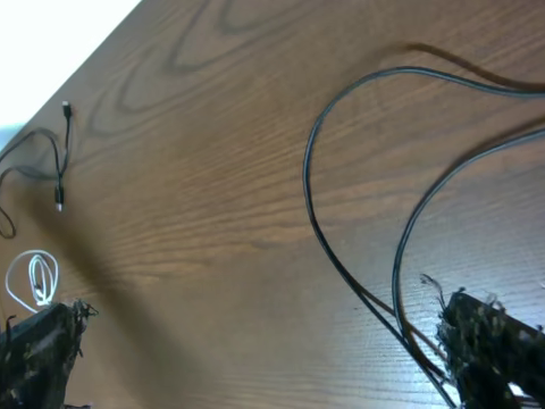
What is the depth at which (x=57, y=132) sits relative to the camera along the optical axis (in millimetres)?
599

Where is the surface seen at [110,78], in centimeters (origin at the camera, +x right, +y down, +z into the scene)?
(-23.2, -18.0, 50.9)

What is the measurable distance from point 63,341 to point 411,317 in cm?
30.1

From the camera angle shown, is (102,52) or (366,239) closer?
(366,239)

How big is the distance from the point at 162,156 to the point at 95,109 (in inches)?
6.39

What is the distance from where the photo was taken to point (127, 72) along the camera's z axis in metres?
0.488

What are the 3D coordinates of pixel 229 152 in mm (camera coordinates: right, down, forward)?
(-48, -58, 410)

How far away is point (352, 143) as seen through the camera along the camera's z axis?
0.336 meters

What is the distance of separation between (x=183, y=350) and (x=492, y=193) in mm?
403

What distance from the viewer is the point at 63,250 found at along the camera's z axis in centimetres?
63.1

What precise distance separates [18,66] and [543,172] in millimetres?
627

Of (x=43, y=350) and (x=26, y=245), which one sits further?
(x=26, y=245)

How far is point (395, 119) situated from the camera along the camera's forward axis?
0.314 meters

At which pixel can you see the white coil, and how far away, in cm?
(36,278), 69.7 cm

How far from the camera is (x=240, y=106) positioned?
396mm

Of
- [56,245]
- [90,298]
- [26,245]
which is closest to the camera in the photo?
[90,298]

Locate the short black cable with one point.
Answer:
(31, 170)

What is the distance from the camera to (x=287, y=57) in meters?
0.360

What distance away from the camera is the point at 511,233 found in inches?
11.03
